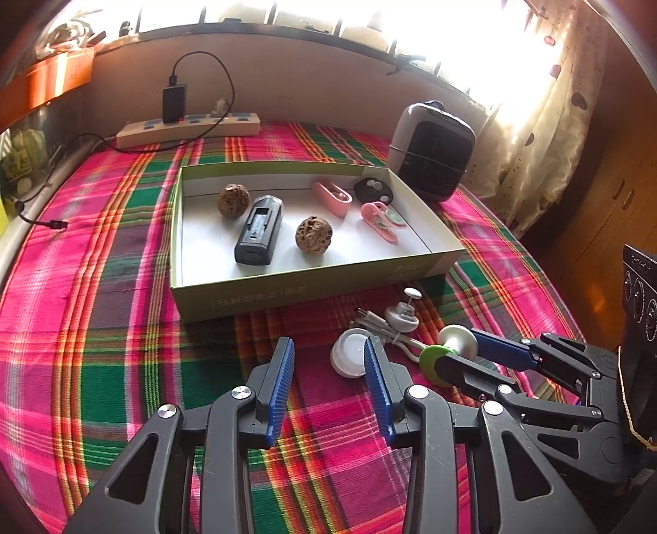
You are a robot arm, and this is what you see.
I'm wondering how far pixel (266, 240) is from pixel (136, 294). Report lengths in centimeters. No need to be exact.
~10 centimeters
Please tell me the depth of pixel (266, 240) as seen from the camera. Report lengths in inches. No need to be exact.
~7 inches
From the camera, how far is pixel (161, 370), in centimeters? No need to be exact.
~12 centimeters
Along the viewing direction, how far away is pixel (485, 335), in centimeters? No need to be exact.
~15 centimeters
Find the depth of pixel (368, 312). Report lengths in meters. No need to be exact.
~0.16 meters
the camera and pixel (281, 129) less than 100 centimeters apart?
yes
